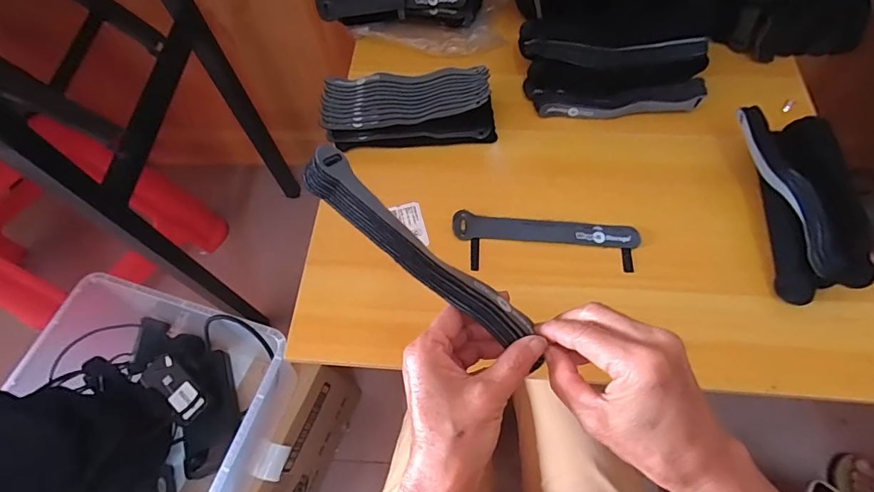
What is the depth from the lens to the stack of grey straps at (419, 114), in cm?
54.0
